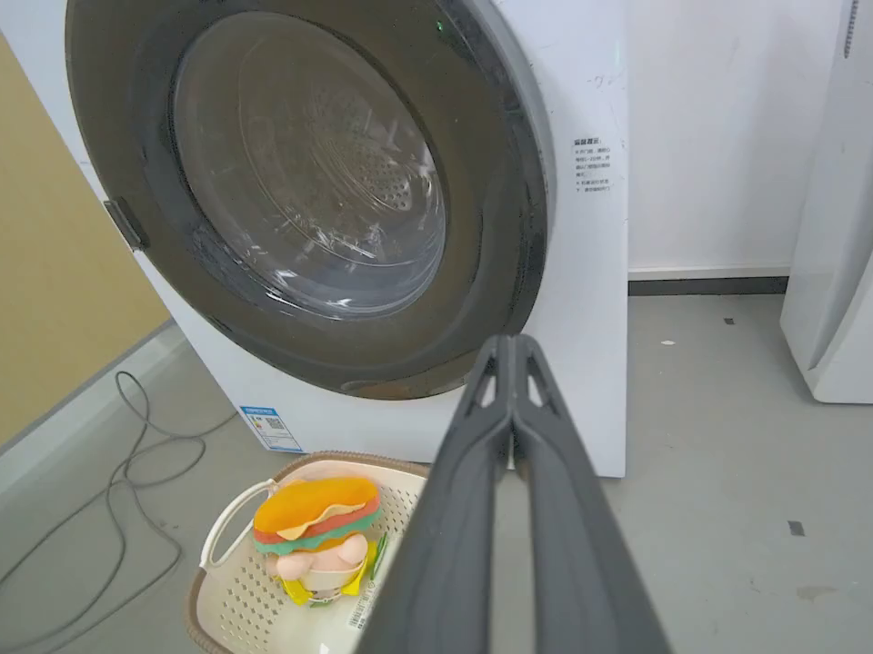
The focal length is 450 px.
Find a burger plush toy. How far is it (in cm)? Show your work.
Location: (316, 516)
Endpoints: (314, 480), (320, 600)
Apparent size = sqrt((320 - 314)**2 + (600 - 480)**2) = 120 px
Actual size ~ 14.7 cm
Distance = focal length * actual size / apparent size = 450 * 14.7 / 120 = 55.1 cm
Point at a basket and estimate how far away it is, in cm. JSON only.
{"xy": [244, 619], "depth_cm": 50.5}
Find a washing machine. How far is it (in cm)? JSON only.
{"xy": [348, 155], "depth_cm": 46.6}
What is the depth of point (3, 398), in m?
0.847
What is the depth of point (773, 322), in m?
0.887
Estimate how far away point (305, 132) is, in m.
0.456
